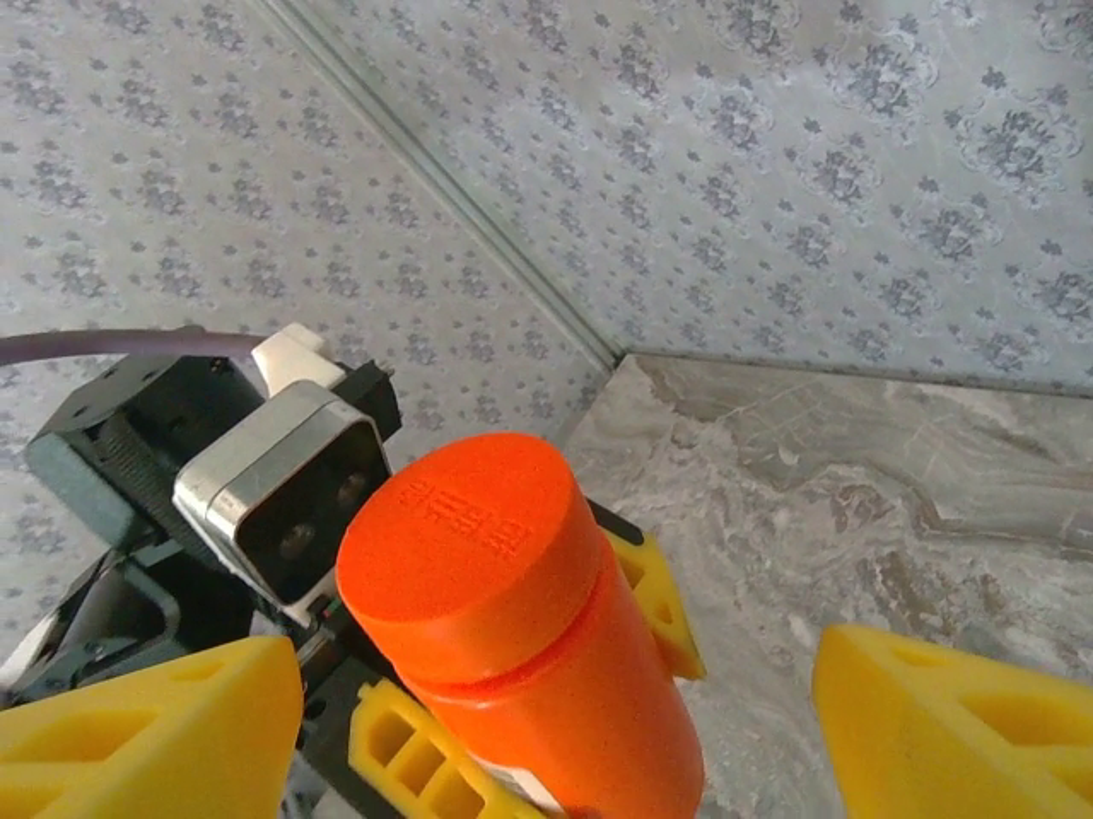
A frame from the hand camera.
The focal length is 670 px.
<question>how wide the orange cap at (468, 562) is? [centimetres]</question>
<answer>4</answer>
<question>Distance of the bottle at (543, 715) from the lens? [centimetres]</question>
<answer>11</answer>
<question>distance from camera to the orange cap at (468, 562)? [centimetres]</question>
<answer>10</answer>
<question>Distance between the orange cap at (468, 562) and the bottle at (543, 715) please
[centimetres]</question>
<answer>3</answer>
